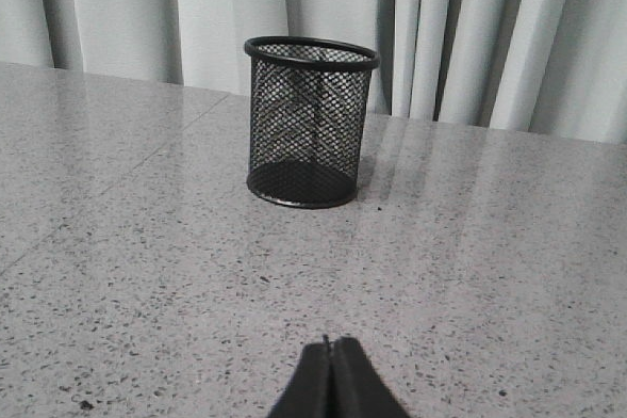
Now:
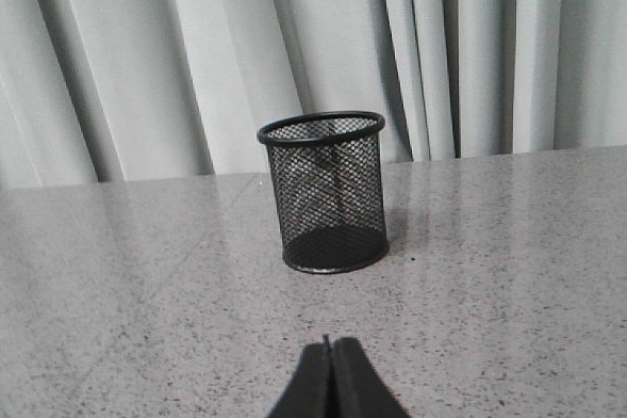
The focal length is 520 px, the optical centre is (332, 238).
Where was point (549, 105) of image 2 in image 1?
[535, 87]
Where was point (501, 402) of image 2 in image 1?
[447, 357]
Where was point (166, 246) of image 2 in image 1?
[122, 147]
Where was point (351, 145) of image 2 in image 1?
[342, 78]
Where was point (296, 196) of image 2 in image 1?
[271, 122]
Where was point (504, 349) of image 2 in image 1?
[455, 308]
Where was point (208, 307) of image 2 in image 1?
[160, 216]
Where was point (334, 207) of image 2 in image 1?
[309, 142]
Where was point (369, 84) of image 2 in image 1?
[363, 26]
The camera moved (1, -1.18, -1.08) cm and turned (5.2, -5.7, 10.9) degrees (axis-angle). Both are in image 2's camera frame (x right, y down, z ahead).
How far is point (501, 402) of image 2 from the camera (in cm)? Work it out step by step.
Match in image 1: (447, 357)
Lens distortion: small
Without the rotation = (447, 357) rotated by (-5.2, 5.7, -10.9) degrees = (532, 381)
Shift in x = 532 - 501 = 31 px
Pixels from centre = 532 - 332 = 200 px
Depth = (focal length * move right - pixels from centre * move ahead) / shift = (520 * 1 - 200 * (-1.08)) / 31 = (520 - (-216)) / 31 = 736 / 31 = 23.7 cm
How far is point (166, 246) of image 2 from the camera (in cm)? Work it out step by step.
Match in image 1: (122, 147)
Lens distortion: small
Without the rotation = (122, 147) rotated by (-5.2, 5.7, -10.9) degrees = (173, 232)
Shift in y = 232 - 246 = -14 px
Pixels from centre = 232 - 238 = -6 px
Depth = (focal length * move down - pixels from centre * move ahead) / shift = (520 * (-1.18) - (-6) * (-1.08)) / (-14) = (-613.6 - 6.48) / (-14) = -620.08 / (-14) = 44.3 cm
